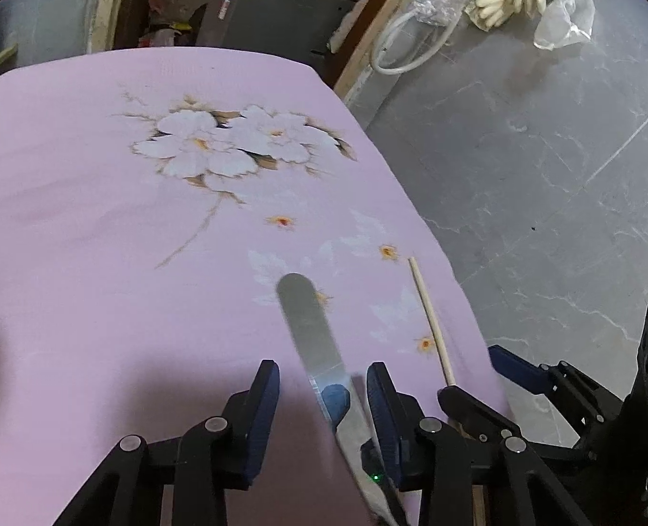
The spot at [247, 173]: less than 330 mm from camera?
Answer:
yep
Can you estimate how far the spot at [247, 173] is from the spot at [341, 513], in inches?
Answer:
8.0 in
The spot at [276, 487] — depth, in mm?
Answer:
91 mm
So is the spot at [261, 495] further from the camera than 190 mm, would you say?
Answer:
nope
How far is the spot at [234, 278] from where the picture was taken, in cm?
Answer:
13.9 cm
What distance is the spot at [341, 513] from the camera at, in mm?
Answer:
92 mm
